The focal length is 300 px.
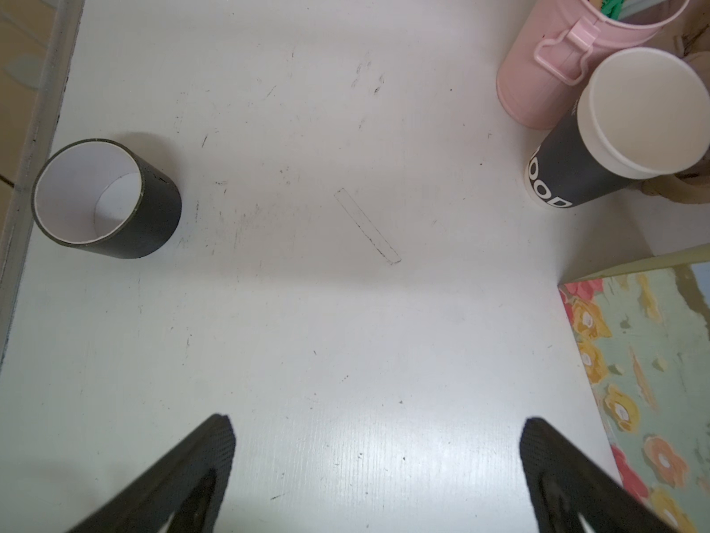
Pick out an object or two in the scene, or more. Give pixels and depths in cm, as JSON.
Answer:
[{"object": "open paper bag", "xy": [691, 369], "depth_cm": 17.0}]

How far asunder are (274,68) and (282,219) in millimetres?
155

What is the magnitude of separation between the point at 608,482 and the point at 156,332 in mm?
326

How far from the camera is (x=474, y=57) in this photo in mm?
318

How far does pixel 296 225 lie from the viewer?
11.68 inches

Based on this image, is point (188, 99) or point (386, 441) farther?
point (188, 99)

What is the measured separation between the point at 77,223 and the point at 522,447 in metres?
0.365

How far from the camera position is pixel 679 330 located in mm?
171

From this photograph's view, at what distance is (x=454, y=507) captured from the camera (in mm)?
255

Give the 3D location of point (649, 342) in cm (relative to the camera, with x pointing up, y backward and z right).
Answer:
(-5.0, -19.3, 20.9)

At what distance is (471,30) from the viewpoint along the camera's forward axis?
32.2 cm

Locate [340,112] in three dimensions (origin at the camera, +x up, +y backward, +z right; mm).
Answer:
(151, -313, -14)

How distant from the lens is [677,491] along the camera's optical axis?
198 mm

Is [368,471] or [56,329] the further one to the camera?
[56,329]

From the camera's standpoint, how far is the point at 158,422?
0.275 metres

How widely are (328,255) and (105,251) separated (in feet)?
0.607

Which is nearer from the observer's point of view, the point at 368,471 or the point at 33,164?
the point at 368,471

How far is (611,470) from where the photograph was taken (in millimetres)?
254
